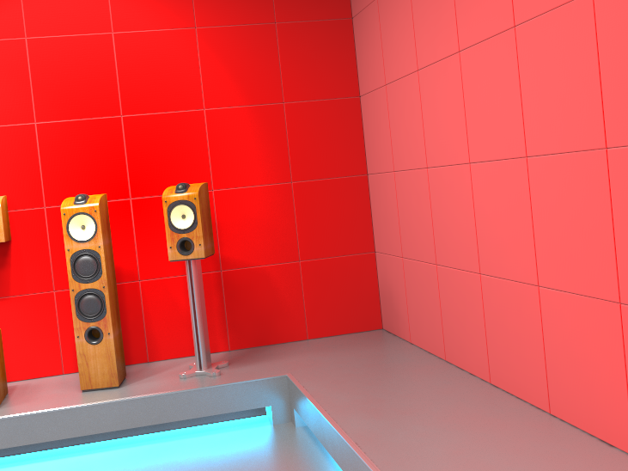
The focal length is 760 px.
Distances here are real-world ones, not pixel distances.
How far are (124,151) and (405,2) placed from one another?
1.85 meters

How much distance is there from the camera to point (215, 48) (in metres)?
4.63

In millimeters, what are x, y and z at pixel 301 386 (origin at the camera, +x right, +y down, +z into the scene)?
(-60, 736, 3750)

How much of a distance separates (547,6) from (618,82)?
18.9 inches

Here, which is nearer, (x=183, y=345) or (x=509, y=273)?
(x=509, y=273)

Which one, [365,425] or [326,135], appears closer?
[365,425]

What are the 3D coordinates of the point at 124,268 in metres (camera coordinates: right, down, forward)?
(-1.14, 0.20, 4.56)

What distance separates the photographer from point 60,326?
177 inches

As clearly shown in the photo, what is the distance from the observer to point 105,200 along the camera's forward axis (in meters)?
4.15

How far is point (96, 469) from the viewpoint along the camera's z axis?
3575 mm

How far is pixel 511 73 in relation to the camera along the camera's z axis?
2982mm

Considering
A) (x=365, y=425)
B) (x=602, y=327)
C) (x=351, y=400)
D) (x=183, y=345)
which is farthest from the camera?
(x=183, y=345)

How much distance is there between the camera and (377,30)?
14.4 feet

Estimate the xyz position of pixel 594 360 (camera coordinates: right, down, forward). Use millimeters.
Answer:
(964, 428, 2679)

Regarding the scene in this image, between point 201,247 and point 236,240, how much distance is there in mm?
639

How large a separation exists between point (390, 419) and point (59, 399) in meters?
1.82

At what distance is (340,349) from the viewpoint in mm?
4491

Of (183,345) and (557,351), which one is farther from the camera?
(183,345)

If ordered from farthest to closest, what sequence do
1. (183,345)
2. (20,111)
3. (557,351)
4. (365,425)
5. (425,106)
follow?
1. (183,345)
2. (20,111)
3. (425,106)
4. (365,425)
5. (557,351)

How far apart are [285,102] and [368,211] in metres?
0.87

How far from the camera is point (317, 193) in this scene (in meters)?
4.82

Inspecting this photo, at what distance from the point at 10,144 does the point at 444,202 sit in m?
2.51

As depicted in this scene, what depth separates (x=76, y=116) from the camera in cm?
445
